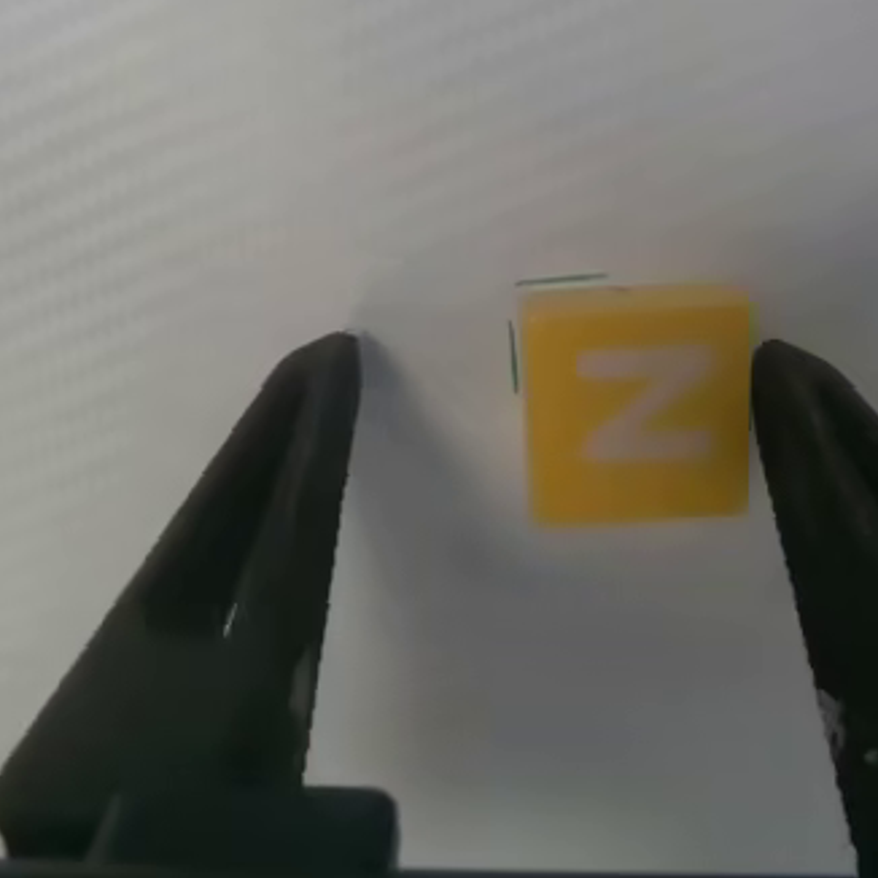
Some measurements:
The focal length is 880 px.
Prompt: How much is the width of the block?
Response: Roughly 0.029 meters

Prompt: How far is the block from where the picture was taken?
Response: Roughly 0.112 meters

